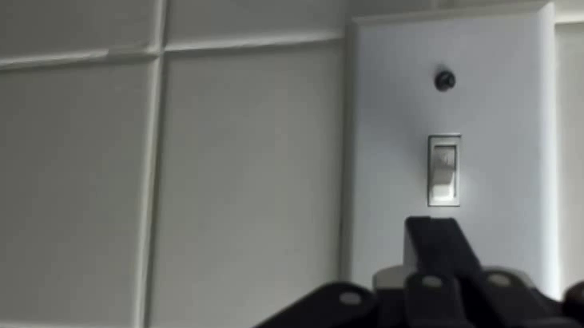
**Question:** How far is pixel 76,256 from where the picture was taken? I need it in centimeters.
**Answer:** 23.5 centimeters from the camera.

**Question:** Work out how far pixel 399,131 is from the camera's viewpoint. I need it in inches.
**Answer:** I'd say 7.7 inches.

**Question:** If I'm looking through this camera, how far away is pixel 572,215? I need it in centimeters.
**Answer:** Pixel 572,215 sits about 17.7 centimeters away.

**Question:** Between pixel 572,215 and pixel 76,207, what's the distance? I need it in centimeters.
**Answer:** About 18.4 centimeters apart.

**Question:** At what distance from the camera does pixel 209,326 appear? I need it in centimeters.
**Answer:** Somewhere near 21.1 centimeters.

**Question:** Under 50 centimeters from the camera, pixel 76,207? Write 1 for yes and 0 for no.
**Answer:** 1

